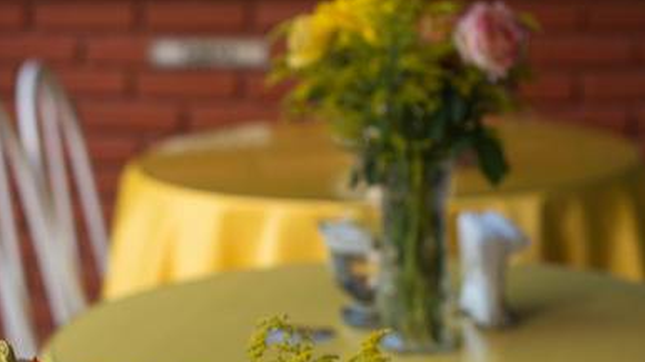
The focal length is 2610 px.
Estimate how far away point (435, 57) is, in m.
2.454
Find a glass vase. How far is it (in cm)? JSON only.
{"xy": [415, 259], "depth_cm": 257.8}
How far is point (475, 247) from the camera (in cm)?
263.4
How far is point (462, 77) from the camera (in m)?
2.477
